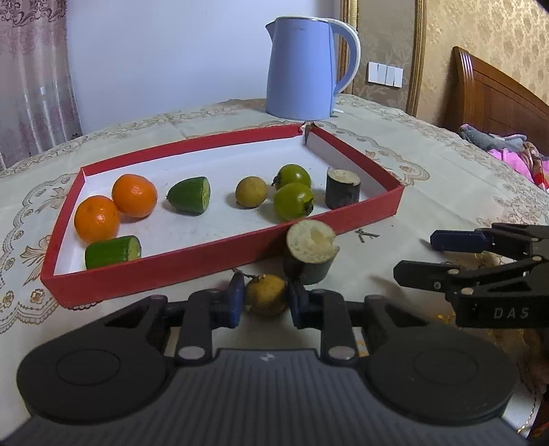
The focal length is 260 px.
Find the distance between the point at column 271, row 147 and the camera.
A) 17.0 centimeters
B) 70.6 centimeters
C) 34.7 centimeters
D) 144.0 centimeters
C
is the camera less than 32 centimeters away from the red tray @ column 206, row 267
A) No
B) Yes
B
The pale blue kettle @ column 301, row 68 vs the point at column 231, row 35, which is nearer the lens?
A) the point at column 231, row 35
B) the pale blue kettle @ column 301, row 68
B
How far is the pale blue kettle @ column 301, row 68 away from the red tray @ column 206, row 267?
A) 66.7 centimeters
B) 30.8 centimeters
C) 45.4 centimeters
C
